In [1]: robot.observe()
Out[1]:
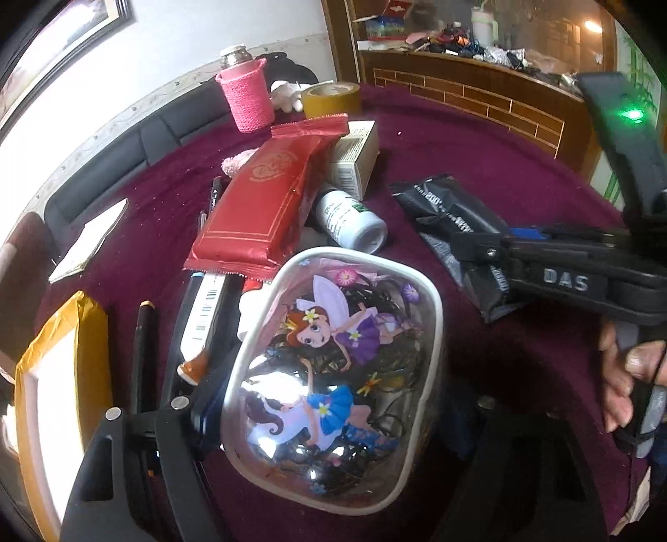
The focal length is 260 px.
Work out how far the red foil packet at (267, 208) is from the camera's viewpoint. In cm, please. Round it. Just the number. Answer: 15
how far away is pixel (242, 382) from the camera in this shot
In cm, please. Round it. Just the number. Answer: 8
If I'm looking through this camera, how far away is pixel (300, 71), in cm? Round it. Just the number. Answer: 113
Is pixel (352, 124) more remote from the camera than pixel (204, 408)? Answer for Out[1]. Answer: yes
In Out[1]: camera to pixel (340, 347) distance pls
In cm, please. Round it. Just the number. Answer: 9
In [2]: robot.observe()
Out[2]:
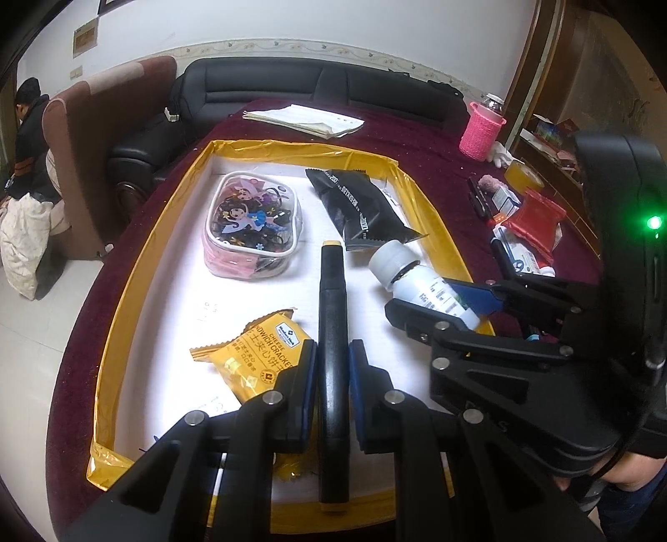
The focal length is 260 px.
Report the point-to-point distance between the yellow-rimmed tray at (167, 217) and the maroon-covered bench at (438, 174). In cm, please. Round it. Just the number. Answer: 40
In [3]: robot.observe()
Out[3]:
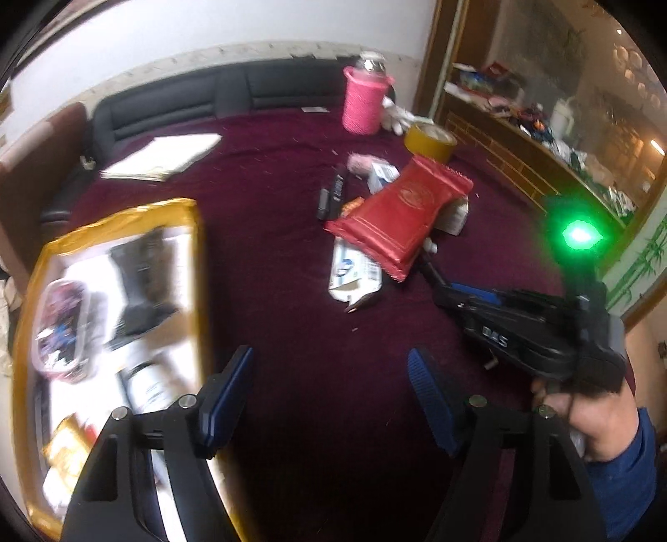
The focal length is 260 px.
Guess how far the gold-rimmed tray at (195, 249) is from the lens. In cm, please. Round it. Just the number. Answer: 19
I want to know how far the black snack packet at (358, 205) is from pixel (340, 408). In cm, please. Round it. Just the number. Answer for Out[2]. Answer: 16
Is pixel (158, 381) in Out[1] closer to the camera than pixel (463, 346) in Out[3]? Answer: yes
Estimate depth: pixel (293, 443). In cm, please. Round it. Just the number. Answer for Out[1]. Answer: 7
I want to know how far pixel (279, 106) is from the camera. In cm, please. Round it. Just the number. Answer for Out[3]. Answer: 113
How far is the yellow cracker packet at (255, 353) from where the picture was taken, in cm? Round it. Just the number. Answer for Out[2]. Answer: 12
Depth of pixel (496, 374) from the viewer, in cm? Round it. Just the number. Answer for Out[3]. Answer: 19
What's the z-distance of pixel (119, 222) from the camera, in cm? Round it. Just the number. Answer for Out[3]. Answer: 20
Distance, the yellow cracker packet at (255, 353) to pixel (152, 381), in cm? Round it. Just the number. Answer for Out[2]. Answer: 7
